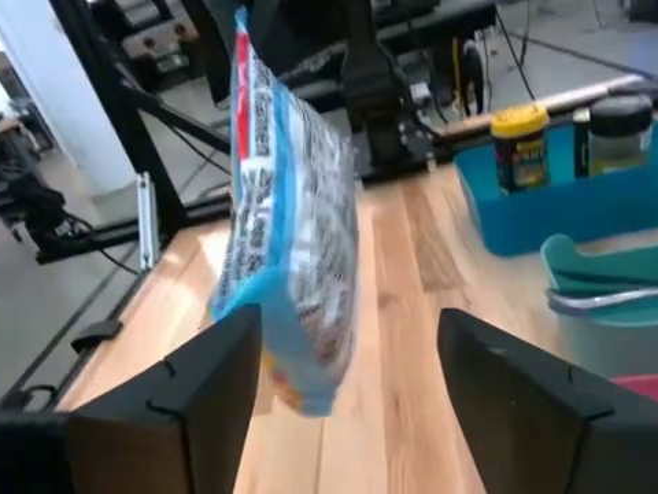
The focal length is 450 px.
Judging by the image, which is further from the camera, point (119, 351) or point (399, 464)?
point (119, 351)

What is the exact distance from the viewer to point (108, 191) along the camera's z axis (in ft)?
12.367

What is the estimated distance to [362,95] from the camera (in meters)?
0.602

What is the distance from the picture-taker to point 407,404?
0.314m

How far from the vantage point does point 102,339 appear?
496 millimetres

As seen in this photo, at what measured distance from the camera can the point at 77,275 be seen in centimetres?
273.0

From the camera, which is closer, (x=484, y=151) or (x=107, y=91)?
(x=484, y=151)

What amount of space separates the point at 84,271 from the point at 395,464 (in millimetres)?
2962

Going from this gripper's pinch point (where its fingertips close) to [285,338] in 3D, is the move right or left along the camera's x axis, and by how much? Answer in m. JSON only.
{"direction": "left", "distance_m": 0.018}

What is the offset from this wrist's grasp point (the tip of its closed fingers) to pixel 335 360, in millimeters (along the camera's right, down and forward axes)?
(-4, 19, 42)

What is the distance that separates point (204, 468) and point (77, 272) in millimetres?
3142

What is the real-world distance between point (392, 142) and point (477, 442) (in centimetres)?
59.2

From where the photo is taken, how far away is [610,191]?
1.263ft

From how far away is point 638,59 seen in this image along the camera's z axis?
3261 millimetres

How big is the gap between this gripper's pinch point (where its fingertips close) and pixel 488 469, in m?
0.042

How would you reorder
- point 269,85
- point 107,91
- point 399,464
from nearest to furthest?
point 269,85 → point 399,464 → point 107,91

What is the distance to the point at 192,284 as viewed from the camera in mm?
552

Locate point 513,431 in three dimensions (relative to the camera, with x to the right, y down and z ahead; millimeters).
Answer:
(31, 31, 76)

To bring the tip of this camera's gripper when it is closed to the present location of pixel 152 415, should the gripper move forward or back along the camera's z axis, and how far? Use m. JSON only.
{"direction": "back", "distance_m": 0.053}

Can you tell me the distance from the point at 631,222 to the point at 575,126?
11.0cm

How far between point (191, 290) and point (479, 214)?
0.343 m

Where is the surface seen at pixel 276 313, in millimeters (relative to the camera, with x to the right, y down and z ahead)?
(-15, 18, 122)

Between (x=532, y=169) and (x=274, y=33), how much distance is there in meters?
0.327

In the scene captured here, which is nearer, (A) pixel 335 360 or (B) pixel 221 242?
(A) pixel 335 360

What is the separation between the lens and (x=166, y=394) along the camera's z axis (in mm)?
62

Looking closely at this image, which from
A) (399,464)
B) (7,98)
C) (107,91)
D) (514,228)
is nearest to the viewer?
(399,464)

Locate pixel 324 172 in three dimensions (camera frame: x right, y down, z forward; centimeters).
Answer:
(-0.2, -2.6, 15.6)
